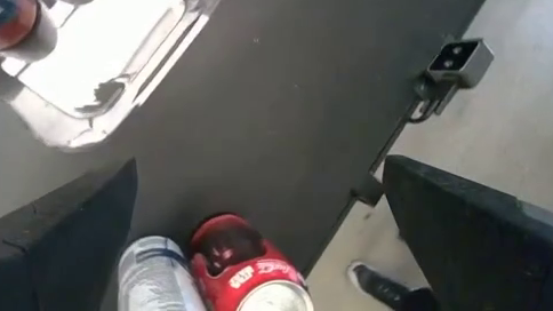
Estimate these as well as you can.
To pan the camera from the silver can seen at x=155, y=274 toward the red Coca-Cola can seen at x=245, y=265, which way should it turn, left or right? Right
After swapping the red Coca-Cola can seen at x=245, y=265 with the silver can seen at x=155, y=274, is the silver can seen at x=155, y=274 on the left or right side of the red Coca-Cola can seen at x=245, y=265, as seen by the camera? Right
